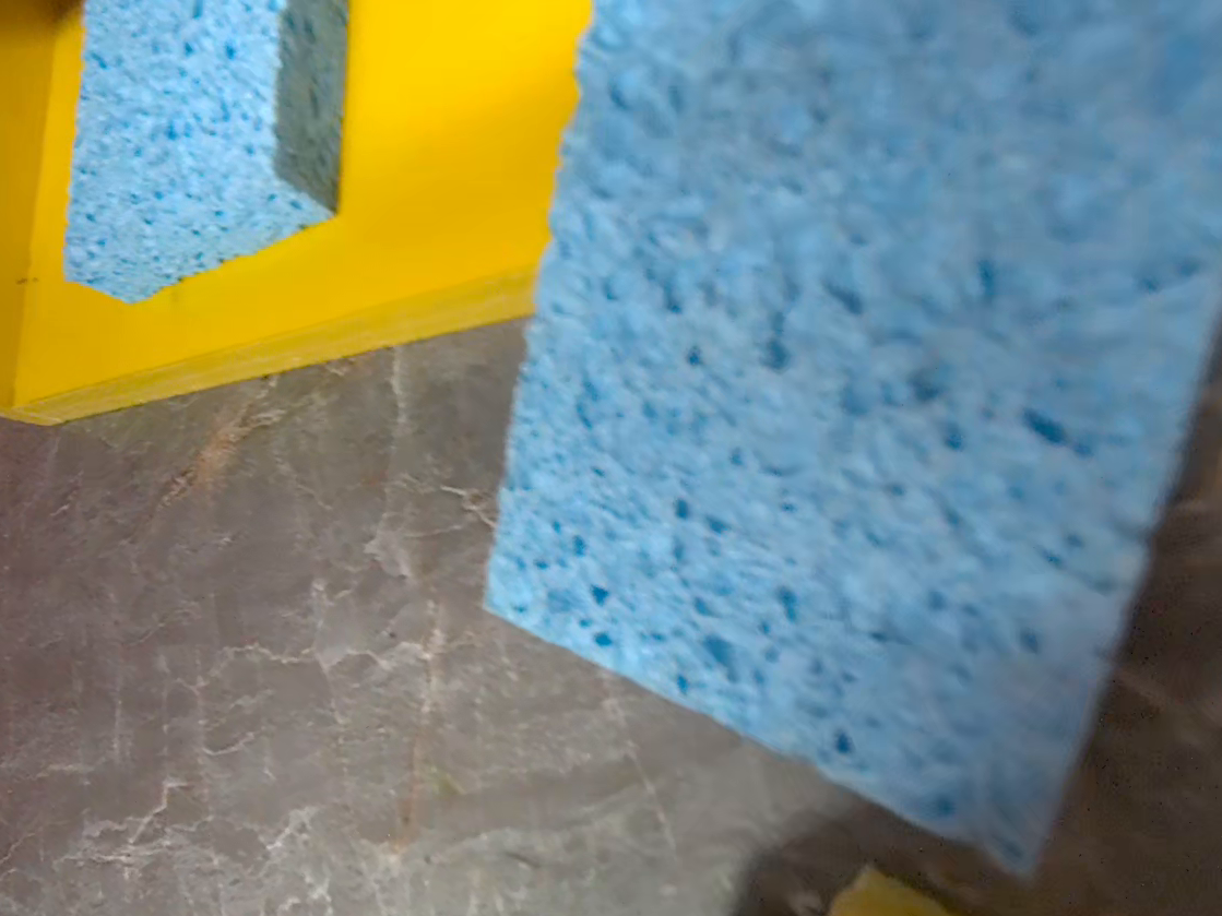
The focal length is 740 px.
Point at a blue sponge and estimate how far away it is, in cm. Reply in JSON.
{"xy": [912, 176], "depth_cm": 7.7}
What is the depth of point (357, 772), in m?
0.139
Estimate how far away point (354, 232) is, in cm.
13.5
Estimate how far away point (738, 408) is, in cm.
8.7
